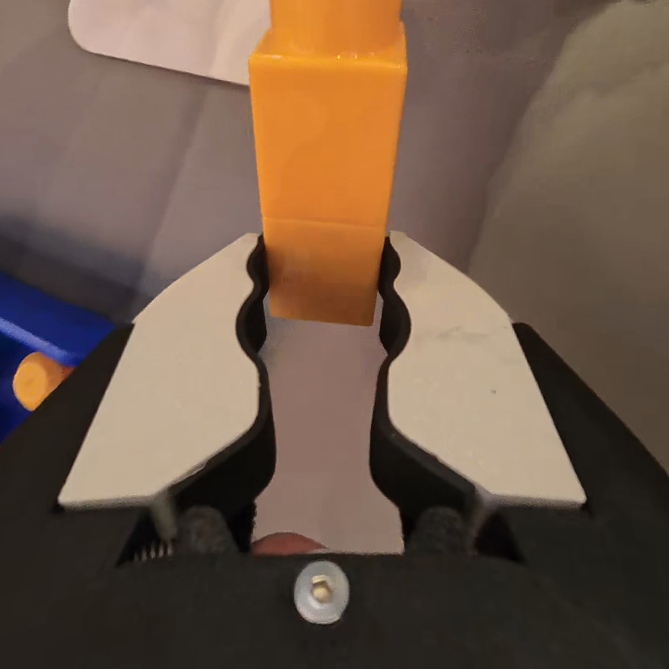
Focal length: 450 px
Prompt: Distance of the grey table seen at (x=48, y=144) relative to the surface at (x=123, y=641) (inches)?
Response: 12.6 inches

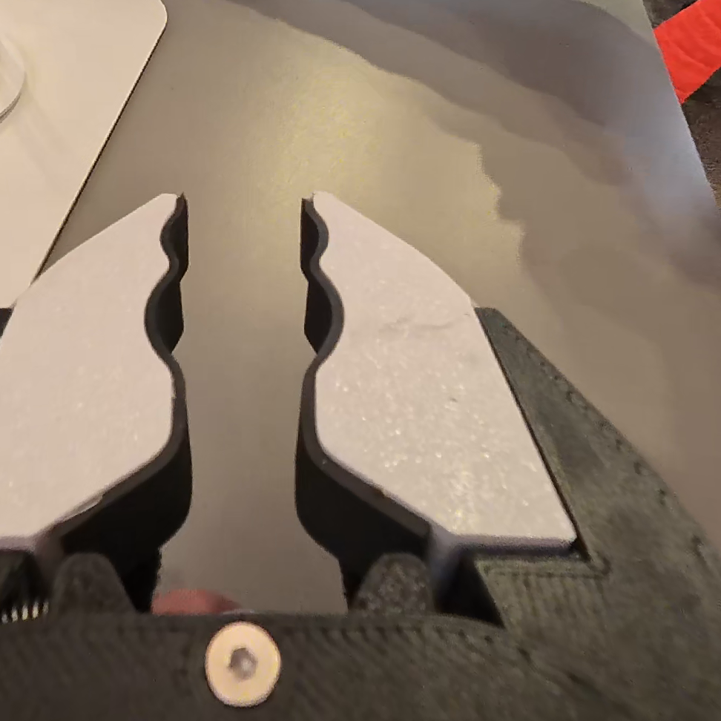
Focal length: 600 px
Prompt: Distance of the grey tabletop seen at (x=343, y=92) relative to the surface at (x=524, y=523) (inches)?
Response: 10.5 inches

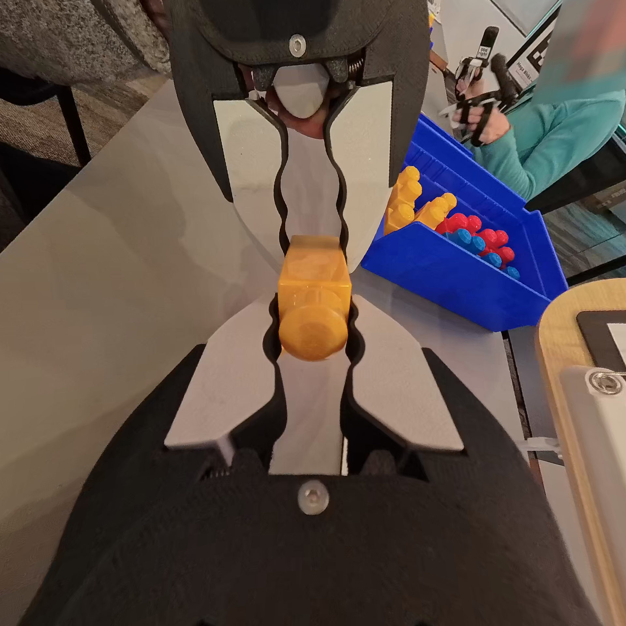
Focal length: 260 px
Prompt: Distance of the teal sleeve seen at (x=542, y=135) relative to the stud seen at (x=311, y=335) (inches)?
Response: 48.2 inches

